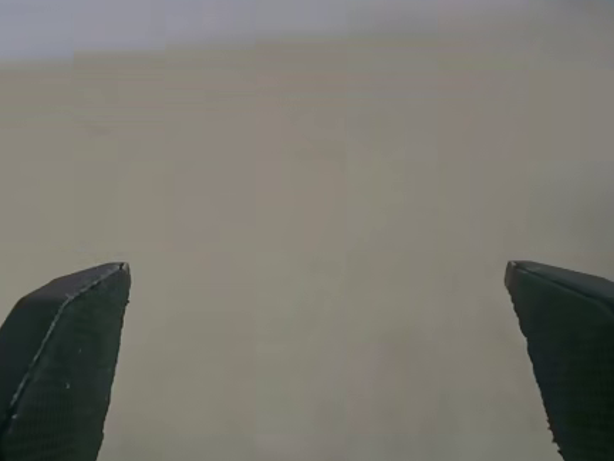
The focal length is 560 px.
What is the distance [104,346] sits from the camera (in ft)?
0.28

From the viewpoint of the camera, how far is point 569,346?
3.39 inches

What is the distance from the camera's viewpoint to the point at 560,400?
0.288 feet

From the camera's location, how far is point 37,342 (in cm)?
6.4

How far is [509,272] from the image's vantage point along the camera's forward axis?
0.337 feet

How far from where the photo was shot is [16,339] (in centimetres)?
6.5

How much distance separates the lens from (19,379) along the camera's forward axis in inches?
2.37

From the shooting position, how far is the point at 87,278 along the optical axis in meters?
0.08

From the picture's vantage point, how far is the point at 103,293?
0.09 m
